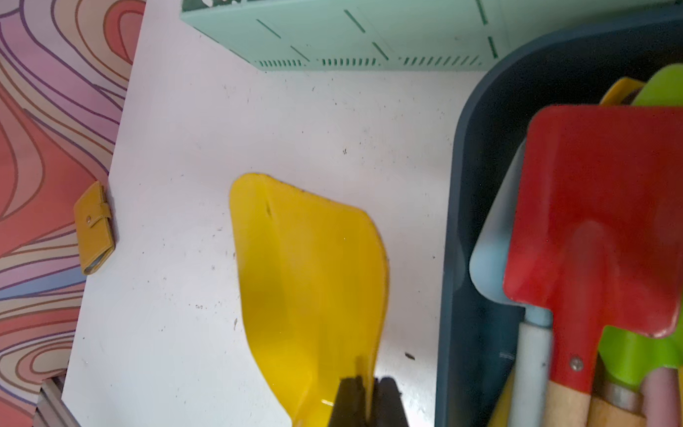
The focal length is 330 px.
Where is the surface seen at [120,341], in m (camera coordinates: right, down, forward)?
(-0.278, 0.151, 0.458)

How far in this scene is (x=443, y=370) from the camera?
16.0 centimetres

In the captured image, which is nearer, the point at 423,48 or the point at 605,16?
the point at 605,16

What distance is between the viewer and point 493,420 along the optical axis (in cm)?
18.4

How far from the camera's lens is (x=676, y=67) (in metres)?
0.121

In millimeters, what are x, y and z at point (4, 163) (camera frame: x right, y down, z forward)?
(-444, -62, 490)

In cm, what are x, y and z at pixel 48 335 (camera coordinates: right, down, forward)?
(-44.8, 17.6, 56.7)

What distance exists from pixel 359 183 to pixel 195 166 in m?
0.228

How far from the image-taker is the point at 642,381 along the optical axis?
0.444ft

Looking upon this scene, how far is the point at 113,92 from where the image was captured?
0.564m

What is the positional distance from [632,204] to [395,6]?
150 mm

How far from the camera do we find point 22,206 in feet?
1.678

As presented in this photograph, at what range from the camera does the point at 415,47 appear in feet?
0.719

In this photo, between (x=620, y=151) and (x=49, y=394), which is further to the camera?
(x=49, y=394)

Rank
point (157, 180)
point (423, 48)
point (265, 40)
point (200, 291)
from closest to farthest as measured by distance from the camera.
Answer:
point (423, 48), point (265, 40), point (200, 291), point (157, 180)

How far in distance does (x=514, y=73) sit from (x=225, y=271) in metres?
0.310

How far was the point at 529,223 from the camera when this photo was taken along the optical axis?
0.153 metres

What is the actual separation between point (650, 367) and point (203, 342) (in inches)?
14.43

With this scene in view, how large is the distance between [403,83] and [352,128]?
0.180 feet

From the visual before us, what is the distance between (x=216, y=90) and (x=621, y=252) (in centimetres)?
40.3

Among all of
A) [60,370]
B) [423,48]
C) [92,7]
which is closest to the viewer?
[423,48]

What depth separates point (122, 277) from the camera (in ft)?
1.549

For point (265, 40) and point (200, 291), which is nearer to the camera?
point (265, 40)
